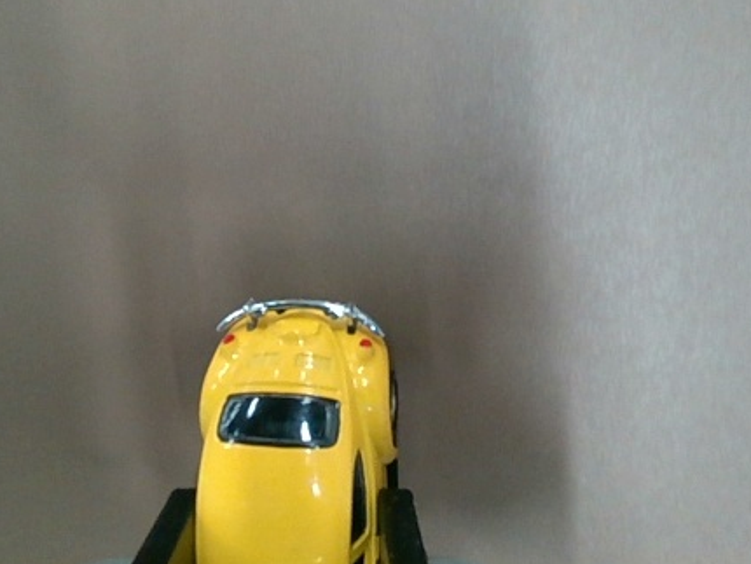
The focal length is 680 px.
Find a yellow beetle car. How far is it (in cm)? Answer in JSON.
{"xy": [297, 409], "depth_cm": 13.4}
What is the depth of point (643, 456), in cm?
15.8
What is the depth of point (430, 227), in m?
0.163
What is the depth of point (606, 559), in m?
0.161
